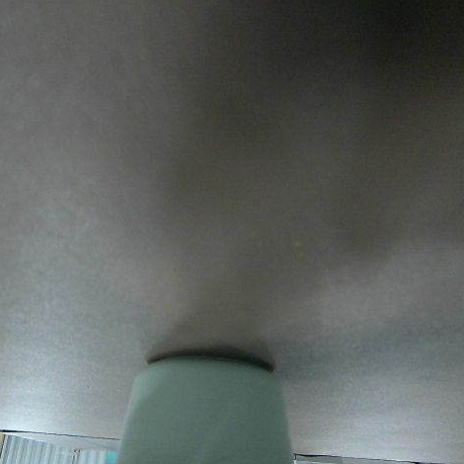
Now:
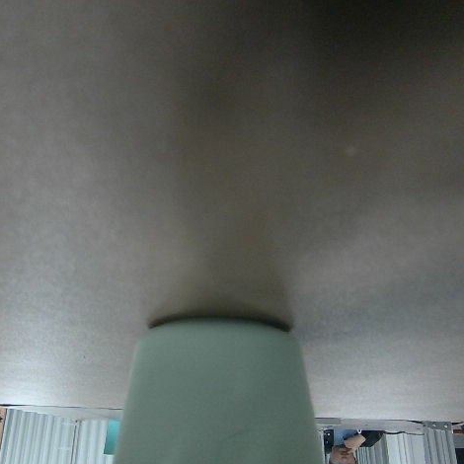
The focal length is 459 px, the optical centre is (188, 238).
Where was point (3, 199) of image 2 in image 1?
[33, 260]
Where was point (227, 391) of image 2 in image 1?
[215, 423]
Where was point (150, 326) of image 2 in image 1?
[149, 361]
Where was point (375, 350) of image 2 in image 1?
[358, 391]
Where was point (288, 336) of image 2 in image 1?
[272, 375]
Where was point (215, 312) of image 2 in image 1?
[207, 351]
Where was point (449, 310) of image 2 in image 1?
[413, 357]
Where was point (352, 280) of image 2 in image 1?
[322, 329]
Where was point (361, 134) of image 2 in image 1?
[305, 229]
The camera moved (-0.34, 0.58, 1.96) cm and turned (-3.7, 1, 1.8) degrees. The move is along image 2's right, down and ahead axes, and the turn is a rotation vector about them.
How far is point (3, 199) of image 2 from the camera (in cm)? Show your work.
Same point in image 1: (33, 260)
Lens distortion: small
With the camera's turn undone = (33, 260) rotated by (3.7, -1, -1.8) degrees = (25, 235)
Parallax in y = 235 - 199 = 36 px
Pixels from centre = 235 - 238 = -3 px
Depth = (focal length * move down - pixels from centre * move ahead) / parallax = (459 * 0.58 - (-3) * 1.96) / 36 = (266.22 - (-5.88)) / 36 = 272.1 / 36 = 7.6 cm
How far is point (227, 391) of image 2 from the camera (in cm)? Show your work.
Same point in image 1: (215, 423)
Lens distortion: small
With the camera's turn undone = (215, 423) rotated by (3.7, -1, -1.8) degrees = (212, 388)
Parallax in x = 212 - 227 = -15 px
Pixels from centre = 212 - 188 = 24 px
Depth = (focal length * move right - pixels from centre * move ahead) / parallax = (459 * (-0.34) - 24 * 1.96) / (-15) = (-156.06 - 47.04) / (-15) = -203.1 / (-15) = 13.5 cm
